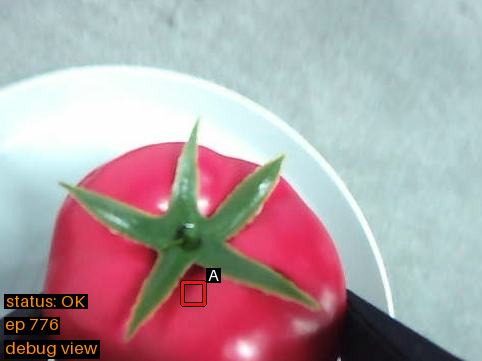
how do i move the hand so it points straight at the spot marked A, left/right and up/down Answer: 0.1 inches to the left, 0.8 inches up
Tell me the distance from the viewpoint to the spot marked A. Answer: about 3.6 inches
